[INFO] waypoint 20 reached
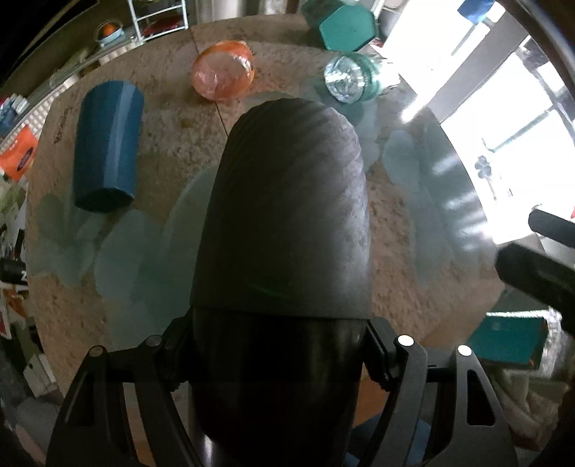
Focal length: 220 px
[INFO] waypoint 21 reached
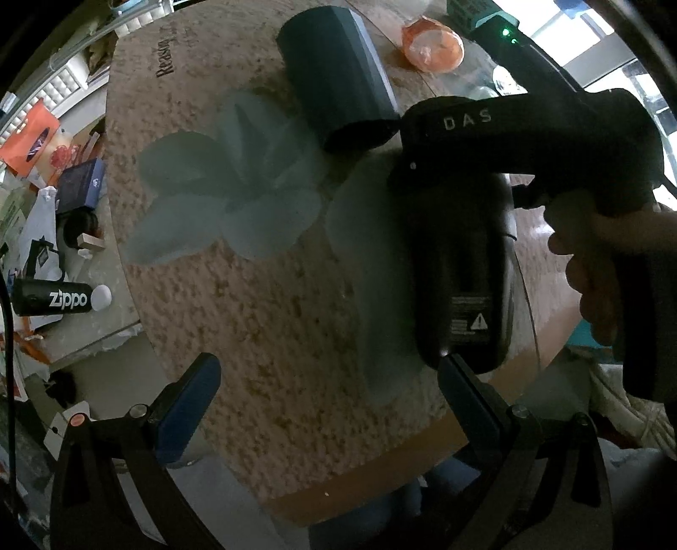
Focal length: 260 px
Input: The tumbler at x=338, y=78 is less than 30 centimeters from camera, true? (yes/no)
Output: yes
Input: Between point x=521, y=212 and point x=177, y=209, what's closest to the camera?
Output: Point x=177, y=209 is closest.
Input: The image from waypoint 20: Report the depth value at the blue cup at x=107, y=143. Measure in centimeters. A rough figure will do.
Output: Somewhere near 12 centimeters.
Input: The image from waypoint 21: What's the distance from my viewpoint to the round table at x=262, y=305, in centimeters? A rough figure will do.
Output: 17 centimeters, roughly.
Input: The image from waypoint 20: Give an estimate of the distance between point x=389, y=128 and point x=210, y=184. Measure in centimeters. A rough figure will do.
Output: I'd say 22 centimeters.
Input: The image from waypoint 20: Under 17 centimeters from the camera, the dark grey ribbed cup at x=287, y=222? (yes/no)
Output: yes
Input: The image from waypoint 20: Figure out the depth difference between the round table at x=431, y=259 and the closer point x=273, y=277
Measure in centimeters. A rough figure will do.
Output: Estimated 13 centimeters.
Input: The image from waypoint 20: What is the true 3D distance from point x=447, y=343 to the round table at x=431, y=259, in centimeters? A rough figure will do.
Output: Approximately 11 centimeters.
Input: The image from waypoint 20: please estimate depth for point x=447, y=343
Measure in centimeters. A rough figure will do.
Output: Maybe 18 centimeters.
